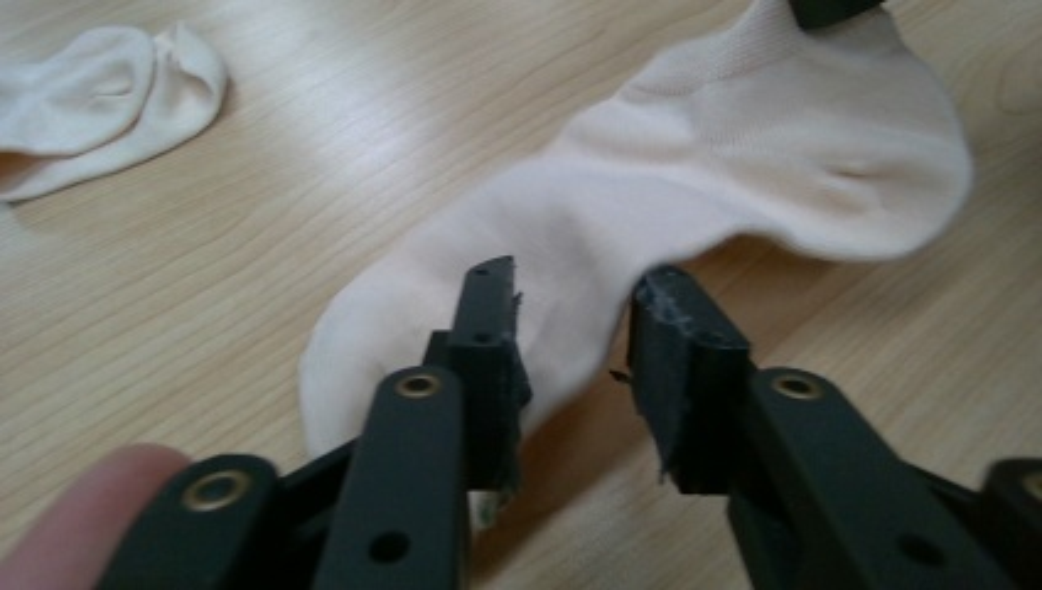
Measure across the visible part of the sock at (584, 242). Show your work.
True size: about 17.4 cm
Opposite edges: (300, 376), (931, 79)
Size in pixels = sqrt((931 - 300)^2 + (376 - 79)^2) = 697 px
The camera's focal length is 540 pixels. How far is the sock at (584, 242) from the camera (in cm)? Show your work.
Distance from the camera = focal length * true size / size in pixels = 540 * 17.4 / 697 = 13.5 cm
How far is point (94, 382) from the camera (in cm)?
14.7
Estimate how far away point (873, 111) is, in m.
0.139
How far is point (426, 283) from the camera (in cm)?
13.8
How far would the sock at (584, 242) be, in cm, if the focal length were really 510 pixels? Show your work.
Distance from the camera = focal length * true size / size in pixels = 510 * 17.4 / 697 = 12.7 cm
